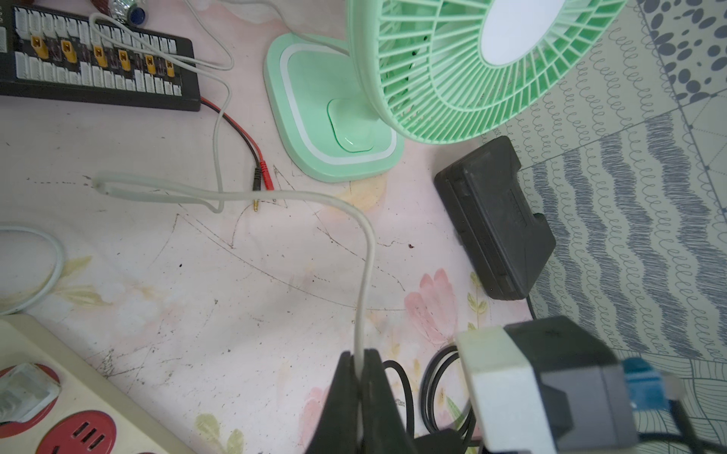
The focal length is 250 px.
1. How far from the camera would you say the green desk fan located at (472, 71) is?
19.1 centimetres.
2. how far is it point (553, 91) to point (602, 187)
19.3 centimetres.
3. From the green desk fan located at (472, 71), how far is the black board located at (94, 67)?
31.6 centimetres.
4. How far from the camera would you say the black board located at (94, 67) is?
21.9 centimetres.
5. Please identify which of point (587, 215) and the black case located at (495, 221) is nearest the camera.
The black case located at (495, 221).
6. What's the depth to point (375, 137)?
36.8 centimetres.
